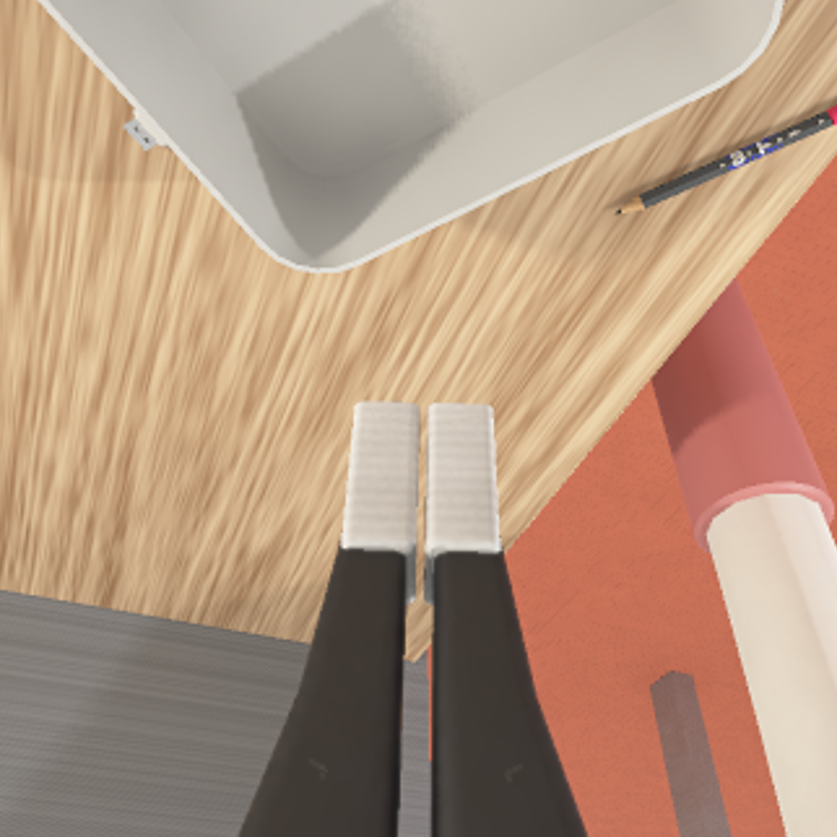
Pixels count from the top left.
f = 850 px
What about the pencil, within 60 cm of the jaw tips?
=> Yep.
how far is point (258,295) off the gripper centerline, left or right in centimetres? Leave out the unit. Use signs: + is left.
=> 9.0
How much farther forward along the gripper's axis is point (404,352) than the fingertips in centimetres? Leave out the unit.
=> 27.0
